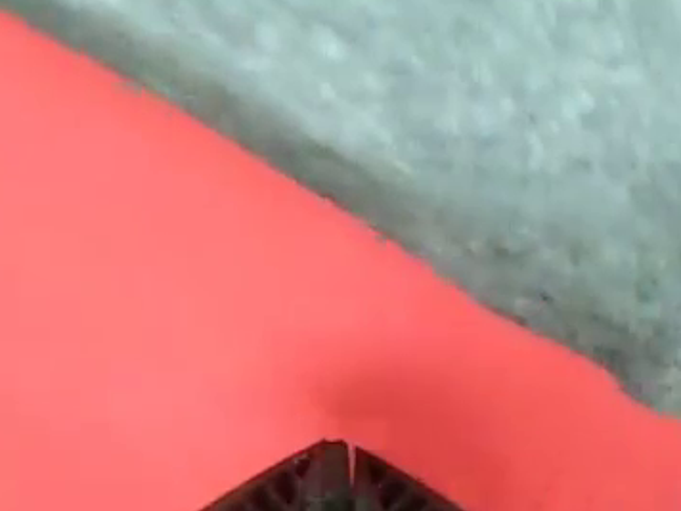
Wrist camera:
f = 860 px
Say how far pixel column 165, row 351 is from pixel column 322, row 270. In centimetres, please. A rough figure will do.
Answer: Around 3 cm.
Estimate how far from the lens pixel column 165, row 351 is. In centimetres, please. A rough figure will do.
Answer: Around 14 cm.
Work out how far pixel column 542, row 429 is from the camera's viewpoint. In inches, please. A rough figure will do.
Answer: Around 5 in.
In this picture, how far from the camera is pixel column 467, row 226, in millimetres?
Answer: Around 139 mm.
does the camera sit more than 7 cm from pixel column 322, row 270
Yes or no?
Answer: Yes.
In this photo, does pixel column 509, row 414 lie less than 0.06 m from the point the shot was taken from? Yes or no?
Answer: No.
